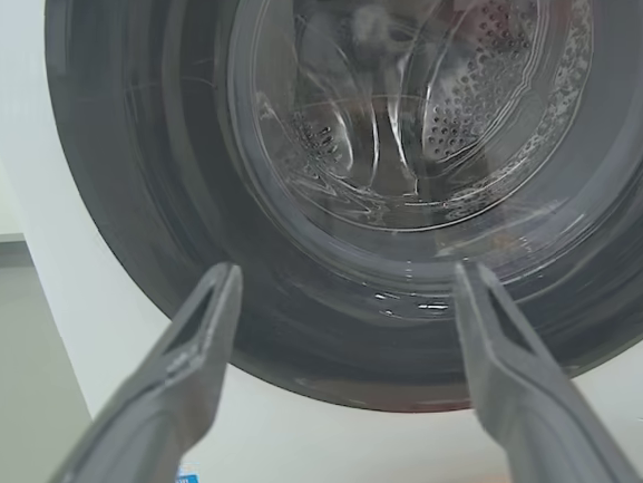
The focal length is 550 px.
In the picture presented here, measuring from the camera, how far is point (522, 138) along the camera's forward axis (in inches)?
16.15

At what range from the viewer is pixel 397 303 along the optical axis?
416 millimetres

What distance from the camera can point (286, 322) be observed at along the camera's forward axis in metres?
0.403

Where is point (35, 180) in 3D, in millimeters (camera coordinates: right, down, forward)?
(-187, -40, 362)

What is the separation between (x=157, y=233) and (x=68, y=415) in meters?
0.509

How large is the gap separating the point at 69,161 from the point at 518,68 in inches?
12.00

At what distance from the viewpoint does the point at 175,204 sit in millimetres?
359

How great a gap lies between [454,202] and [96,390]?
322mm

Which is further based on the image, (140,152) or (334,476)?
(334,476)

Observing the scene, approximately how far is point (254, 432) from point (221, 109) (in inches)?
10.91

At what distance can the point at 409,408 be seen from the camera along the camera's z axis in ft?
1.391

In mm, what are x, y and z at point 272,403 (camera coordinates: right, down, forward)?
(-41, 136, 455)

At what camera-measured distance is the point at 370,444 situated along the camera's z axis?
486 mm

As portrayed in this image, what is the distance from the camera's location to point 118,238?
362 millimetres

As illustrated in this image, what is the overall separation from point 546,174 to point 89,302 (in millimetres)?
359

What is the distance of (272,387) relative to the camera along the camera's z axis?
446mm

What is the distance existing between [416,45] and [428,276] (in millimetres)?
168

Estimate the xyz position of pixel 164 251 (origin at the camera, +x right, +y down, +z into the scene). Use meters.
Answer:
(-0.104, 0.007, 0.368)

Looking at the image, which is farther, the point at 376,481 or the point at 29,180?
the point at 376,481

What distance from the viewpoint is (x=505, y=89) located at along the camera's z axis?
39.2cm

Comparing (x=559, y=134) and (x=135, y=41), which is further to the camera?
(x=559, y=134)
